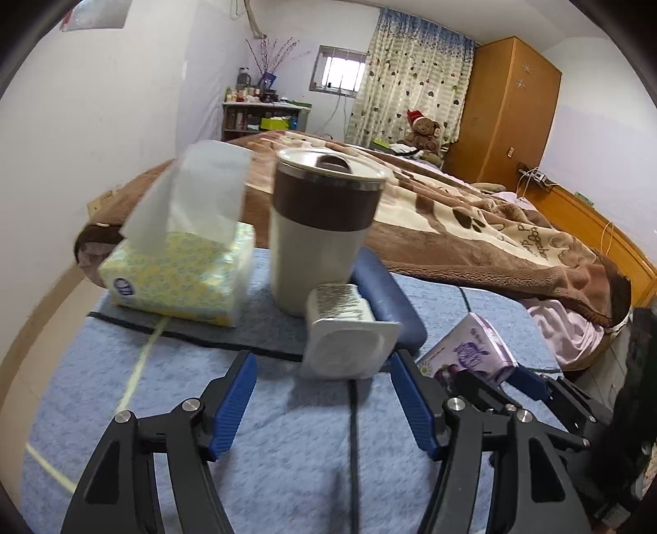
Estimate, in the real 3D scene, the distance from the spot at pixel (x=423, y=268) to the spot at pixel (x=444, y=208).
0.459 m

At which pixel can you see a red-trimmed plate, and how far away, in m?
not in the image

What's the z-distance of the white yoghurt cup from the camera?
0.150 m

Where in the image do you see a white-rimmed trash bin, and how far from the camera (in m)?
not in this picture

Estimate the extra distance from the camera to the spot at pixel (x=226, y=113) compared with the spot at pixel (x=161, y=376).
1.542 m

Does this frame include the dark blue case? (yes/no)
yes

